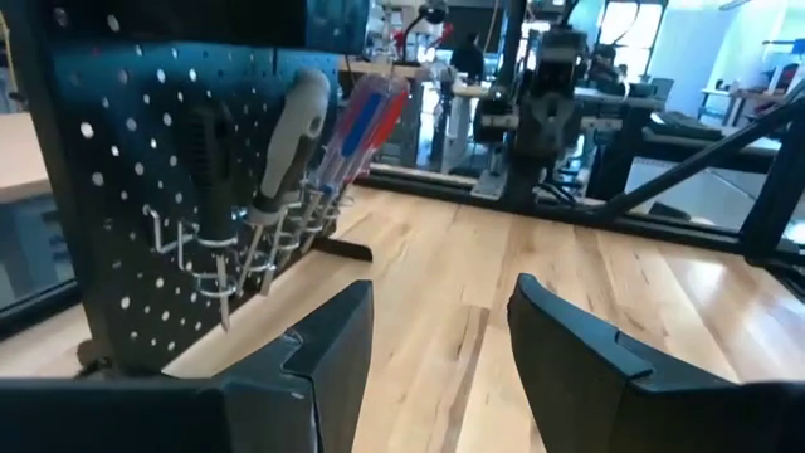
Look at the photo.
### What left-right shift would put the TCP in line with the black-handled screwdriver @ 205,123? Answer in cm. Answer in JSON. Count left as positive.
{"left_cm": 11.3}

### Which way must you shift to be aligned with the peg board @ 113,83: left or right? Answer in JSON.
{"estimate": "left"}

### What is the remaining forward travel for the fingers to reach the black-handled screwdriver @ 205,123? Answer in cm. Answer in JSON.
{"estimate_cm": 11.7}

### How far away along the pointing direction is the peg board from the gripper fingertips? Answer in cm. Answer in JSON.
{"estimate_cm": 11.6}

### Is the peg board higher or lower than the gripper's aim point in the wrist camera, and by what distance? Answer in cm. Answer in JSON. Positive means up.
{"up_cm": 5.5}

